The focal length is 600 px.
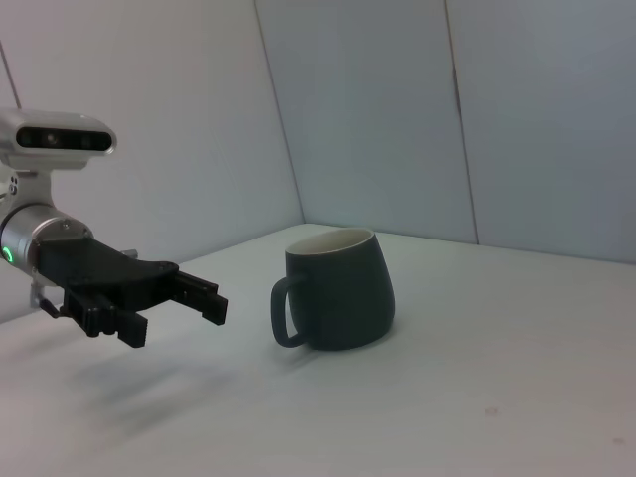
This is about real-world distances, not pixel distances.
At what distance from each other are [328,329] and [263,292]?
20.8 cm

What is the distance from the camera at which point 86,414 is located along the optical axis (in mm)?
478

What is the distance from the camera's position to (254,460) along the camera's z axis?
14.67 inches

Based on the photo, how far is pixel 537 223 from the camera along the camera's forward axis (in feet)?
2.068

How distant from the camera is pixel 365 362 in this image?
1.555ft

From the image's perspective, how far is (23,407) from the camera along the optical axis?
0.513 meters

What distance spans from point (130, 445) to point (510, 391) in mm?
259

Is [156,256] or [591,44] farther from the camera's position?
[156,256]

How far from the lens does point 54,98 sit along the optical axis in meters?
0.808

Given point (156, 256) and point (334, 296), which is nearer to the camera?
point (334, 296)

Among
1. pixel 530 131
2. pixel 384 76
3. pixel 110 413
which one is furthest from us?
pixel 384 76

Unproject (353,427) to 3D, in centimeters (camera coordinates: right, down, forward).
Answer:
(1.8, 12.0, 38.7)

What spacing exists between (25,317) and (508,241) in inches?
23.97

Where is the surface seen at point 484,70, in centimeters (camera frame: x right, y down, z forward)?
(16.4, -17.5, 62.3)

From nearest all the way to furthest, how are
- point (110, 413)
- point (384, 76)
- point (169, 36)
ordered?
point (110, 413)
point (384, 76)
point (169, 36)

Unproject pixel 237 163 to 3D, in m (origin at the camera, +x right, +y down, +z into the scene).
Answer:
(-0.140, -0.122, 0.960)

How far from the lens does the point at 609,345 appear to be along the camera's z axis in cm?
42.8

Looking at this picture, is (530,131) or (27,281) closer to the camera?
(530,131)

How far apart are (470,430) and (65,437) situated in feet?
0.961

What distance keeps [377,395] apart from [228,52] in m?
0.681

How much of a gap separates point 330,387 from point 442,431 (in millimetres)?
104

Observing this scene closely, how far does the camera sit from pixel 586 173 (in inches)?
22.28

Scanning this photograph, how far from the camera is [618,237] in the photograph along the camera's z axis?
1.840 feet
